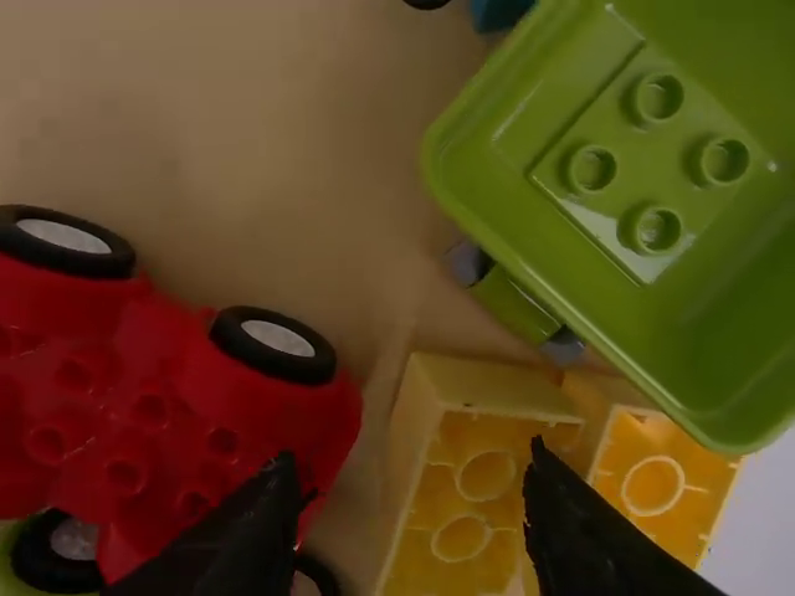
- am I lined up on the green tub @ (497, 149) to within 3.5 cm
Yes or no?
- No
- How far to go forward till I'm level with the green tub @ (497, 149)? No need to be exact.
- 2 cm
